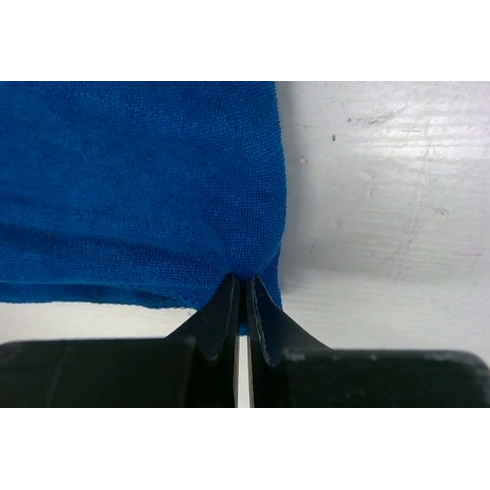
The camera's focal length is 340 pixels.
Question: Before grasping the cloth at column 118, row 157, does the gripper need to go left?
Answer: Yes.

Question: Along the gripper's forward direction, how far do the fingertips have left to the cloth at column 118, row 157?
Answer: 3.1 centimeters.

